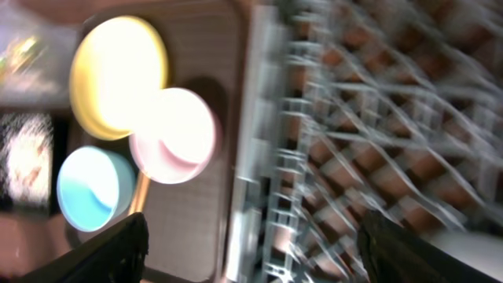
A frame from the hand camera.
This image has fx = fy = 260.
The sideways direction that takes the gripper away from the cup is right.
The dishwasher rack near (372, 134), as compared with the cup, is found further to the right in the image.
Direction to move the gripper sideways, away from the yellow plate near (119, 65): right.
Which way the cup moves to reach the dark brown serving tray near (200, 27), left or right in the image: right.
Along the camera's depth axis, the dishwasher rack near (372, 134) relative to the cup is closer.
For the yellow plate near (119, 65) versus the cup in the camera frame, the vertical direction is up.
